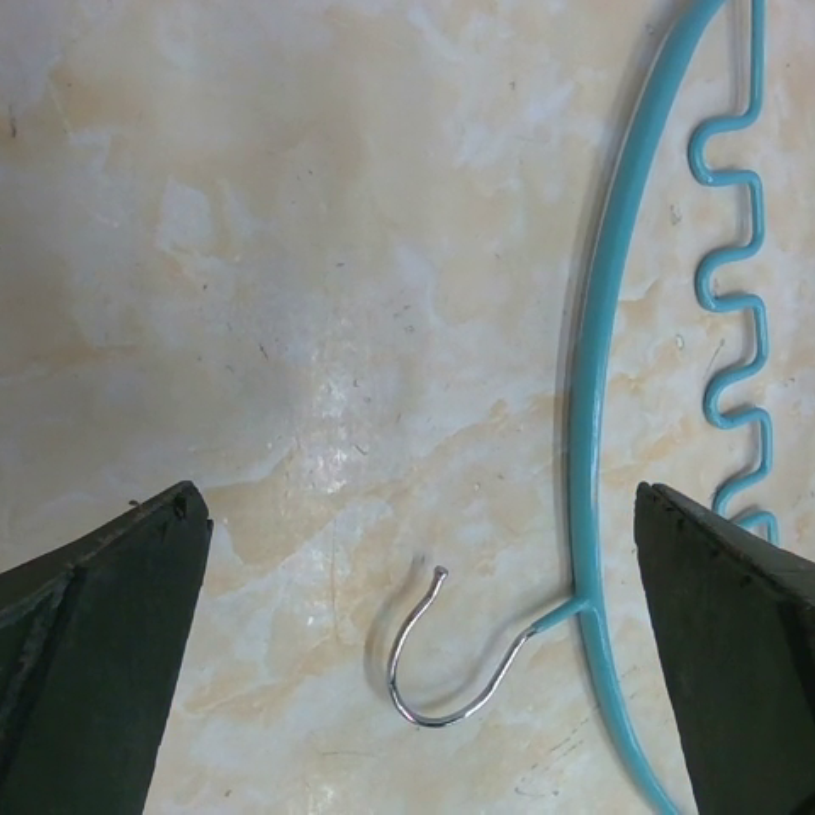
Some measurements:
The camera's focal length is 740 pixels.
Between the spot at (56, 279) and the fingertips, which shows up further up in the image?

The spot at (56, 279).

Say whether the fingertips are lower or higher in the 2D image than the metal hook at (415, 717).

Higher.

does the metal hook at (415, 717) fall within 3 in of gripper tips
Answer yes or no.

No.

